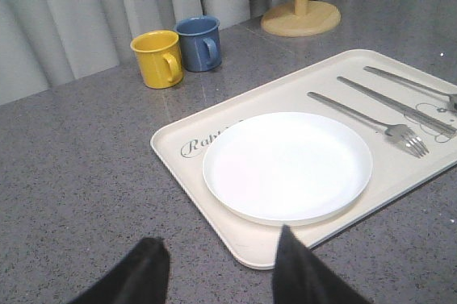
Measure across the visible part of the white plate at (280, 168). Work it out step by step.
Real span ≈ 18.0 cm
Opposite edges: (203, 168), (371, 168)
Apparent span = 371 - 203 = 168 px
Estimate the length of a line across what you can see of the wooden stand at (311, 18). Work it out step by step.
Real span ≈ 14.5 cm
Opposite edges: (262, 18), (340, 18)
Apparent span = 340 - 262 = 78 px
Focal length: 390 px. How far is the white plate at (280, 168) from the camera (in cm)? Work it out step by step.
Depth = focal length * real span / apparent span = 390 * 18.0 / 168 = 41.8 cm
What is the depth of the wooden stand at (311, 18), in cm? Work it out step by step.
Depth = focal length * real span / apparent span = 390 * 14.5 / 78 = 72.5 cm
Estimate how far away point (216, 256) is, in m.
0.374
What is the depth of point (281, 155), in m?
0.466
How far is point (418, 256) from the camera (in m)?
0.347
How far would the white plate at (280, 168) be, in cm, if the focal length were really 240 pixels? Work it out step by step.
Depth = focal length * real span / apparent span = 240 * 18.0 / 168 = 25.7 cm
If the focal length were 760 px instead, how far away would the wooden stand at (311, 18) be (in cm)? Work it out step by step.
Depth = focal length * real span / apparent span = 760 * 14.5 / 78 = 141.3 cm
